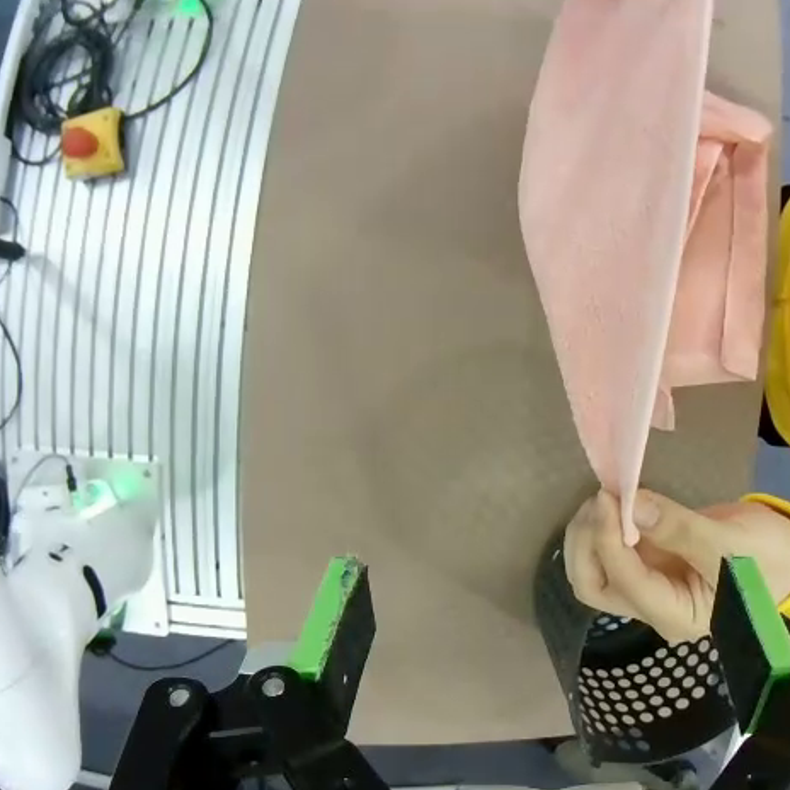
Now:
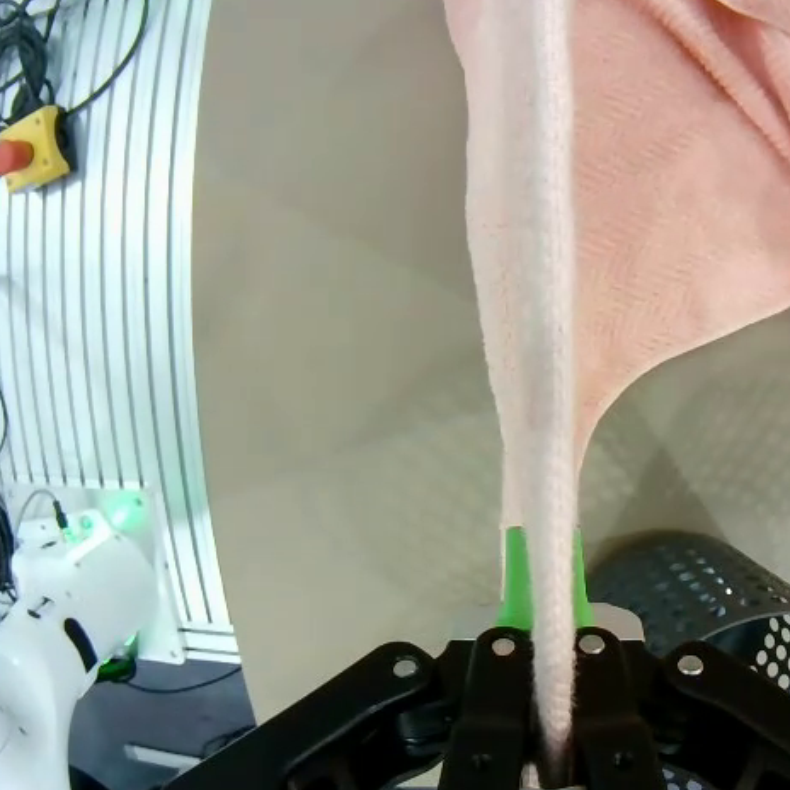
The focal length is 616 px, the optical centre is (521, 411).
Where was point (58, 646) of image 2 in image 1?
[77, 587]
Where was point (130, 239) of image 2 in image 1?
[171, 238]
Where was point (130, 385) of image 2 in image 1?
[153, 367]
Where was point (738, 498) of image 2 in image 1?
[668, 482]
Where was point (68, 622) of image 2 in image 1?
[86, 569]
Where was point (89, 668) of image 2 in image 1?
[100, 614]
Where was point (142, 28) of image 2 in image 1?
[202, 56]
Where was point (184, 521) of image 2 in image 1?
[187, 497]
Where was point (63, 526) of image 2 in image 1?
[73, 490]
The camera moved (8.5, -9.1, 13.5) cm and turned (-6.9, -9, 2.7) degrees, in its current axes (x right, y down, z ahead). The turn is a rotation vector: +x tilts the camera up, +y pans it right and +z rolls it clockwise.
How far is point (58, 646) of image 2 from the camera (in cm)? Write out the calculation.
Same point in image 1: (77, 587)
Lens distortion: too large to triangulate
Depth ≈ 43.8 cm
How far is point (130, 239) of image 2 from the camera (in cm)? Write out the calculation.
Same point in image 1: (171, 238)
Lens distortion: too large to triangulate
Depth ≈ 55.4 cm
